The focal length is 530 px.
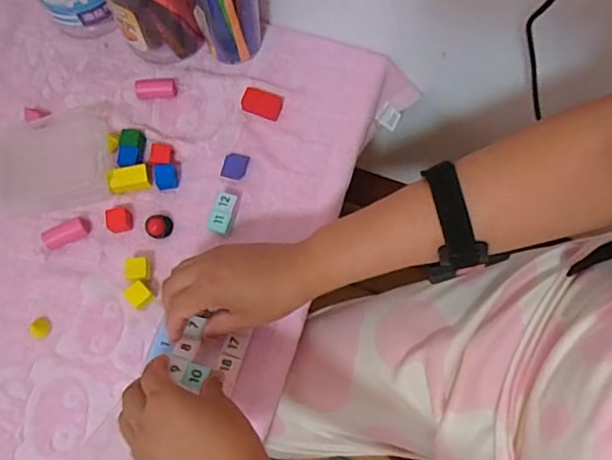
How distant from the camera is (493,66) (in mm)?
596

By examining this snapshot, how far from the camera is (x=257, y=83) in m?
0.612

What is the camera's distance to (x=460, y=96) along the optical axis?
648mm

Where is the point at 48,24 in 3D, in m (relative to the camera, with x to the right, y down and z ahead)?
(-0.313, -0.250, 0.650)

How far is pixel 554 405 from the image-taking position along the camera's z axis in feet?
1.214

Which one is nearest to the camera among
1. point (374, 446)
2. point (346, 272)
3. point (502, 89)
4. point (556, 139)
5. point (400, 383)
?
point (556, 139)

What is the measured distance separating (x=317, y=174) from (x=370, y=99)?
0.113 meters

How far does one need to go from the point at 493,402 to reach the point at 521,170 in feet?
0.670

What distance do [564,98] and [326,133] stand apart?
0.269 meters

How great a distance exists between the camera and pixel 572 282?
1.416 feet

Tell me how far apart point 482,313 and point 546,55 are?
267 mm

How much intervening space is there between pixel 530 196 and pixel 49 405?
47.0cm

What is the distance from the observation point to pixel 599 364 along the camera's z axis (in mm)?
347

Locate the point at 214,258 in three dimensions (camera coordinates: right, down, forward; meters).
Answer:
(-0.075, 0.023, 0.438)

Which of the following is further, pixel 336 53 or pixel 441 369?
pixel 336 53

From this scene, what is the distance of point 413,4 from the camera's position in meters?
0.562

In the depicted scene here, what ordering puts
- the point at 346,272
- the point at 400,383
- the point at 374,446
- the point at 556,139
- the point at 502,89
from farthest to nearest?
the point at 502,89
the point at 374,446
the point at 400,383
the point at 346,272
the point at 556,139

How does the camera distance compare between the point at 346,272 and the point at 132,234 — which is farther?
the point at 132,234

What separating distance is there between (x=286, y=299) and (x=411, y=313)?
0.137 metres

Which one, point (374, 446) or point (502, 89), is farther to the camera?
point (502, 89)

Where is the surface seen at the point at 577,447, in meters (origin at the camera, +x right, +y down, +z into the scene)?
(0.172, 0.138, 0.338)

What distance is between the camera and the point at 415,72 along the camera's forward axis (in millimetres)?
635

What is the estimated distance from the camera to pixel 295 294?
1.424 feet
